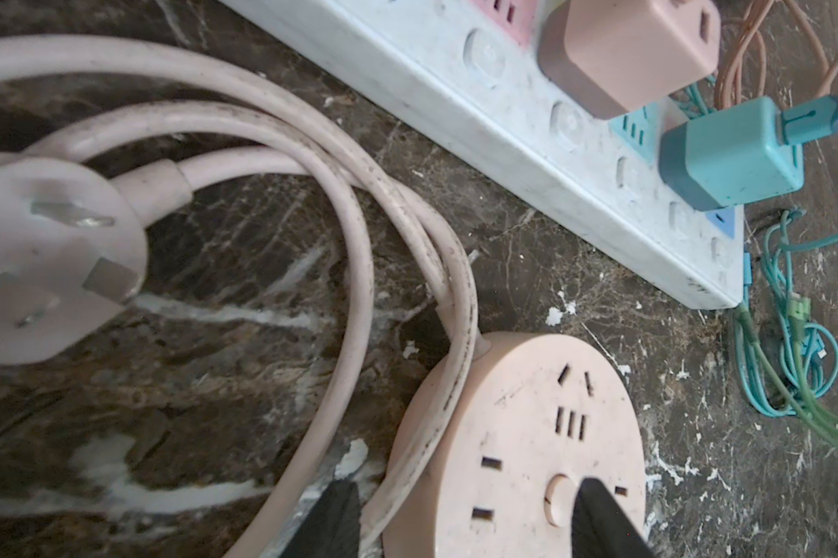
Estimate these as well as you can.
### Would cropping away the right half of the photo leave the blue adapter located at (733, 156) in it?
no

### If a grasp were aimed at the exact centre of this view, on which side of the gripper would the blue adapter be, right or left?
right

